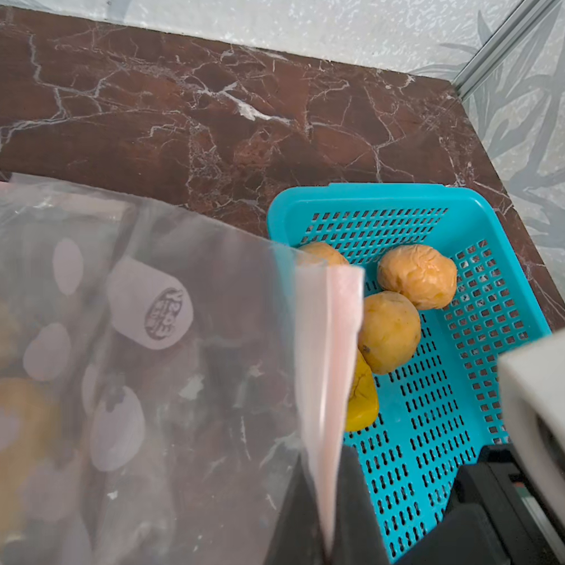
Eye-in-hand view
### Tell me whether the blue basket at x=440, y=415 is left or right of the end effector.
Right, judging by the image.

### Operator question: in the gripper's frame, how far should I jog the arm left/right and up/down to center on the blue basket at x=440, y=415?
Shift 11.7 centimeters right and 22.8 centimeters down.

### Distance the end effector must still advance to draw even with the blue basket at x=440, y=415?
It's 21.5 centimeters.

